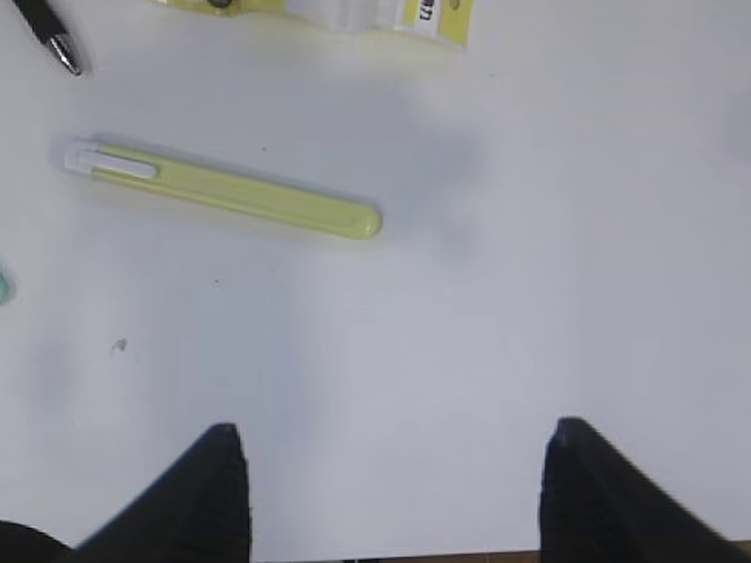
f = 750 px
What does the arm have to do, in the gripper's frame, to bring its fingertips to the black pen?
That's 13.6 centimetres to the left, 4.4 centimetres up and 22.7 centimetres forward.

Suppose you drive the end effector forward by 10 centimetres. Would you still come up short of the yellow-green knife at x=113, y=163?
Yes.

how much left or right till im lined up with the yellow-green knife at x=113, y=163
About 10.8 centimetres to the left, I think.

